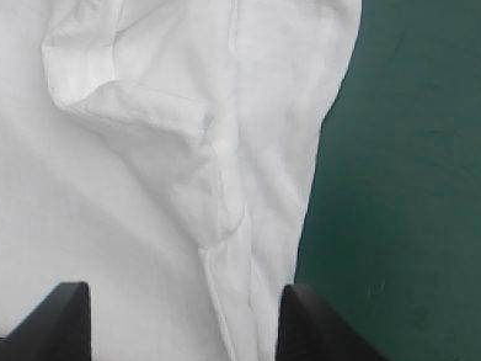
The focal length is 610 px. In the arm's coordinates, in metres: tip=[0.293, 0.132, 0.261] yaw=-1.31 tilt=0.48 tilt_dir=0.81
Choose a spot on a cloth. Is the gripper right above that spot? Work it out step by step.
Cloth: pixel (43, 94)
Going straight down, the gripper lands at: (272, 250)
Offset right in the picture ≈ -0.117 m
Offset up in the picture ≈ 0.076 m
Picture right, in the arm's axes = (cos(yaw), sin(yaw)) = (cos(-1.31), sin(-1.31)) = (0.258, -0.966)
Picture up, in the arm's axes = (-sin(yaw), cos(yaw)) = (0.966, 0.258)
Move = offset right × picture right + offset up × picture up = -0.117 × (0.258, -0.966) + 0.076 × (0.966, 0.258) = (0.043, 0.133) m
Goal = tip + move = (0.293, 0.132) + (0.043, 0.133) = (0.336, 0.265) m
Length of the move = √(0.043² + 0.133²) = 0.140 m
Lined up (within 0.02 m)? 0.140 ≥ 0.02, so no
